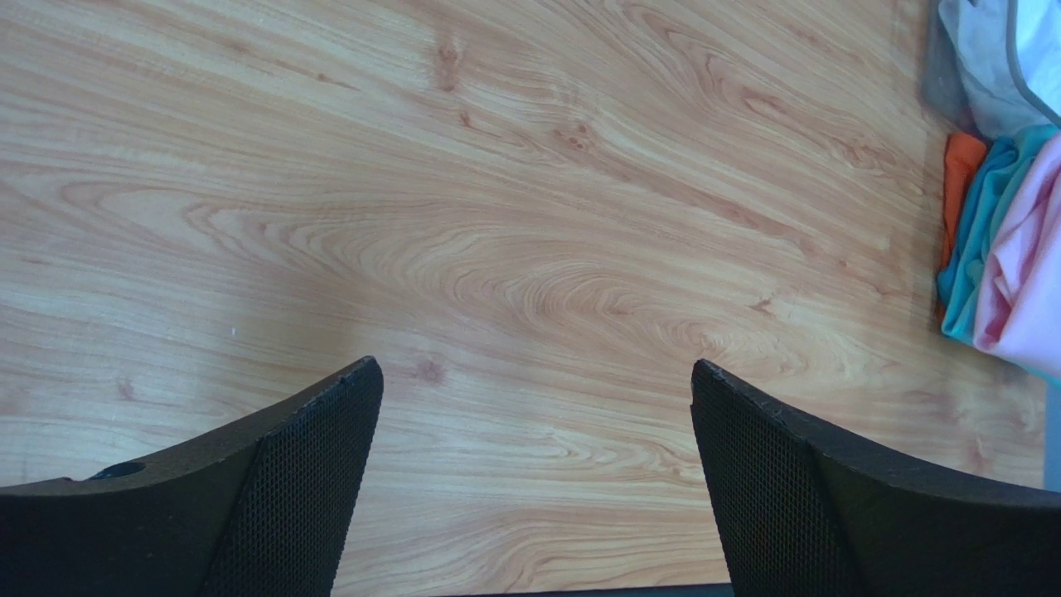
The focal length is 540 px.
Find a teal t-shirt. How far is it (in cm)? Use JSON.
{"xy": [990, 211], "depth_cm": 50.1}
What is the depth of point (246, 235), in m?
0.248
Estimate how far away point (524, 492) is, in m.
0.308
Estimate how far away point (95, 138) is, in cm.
22.3
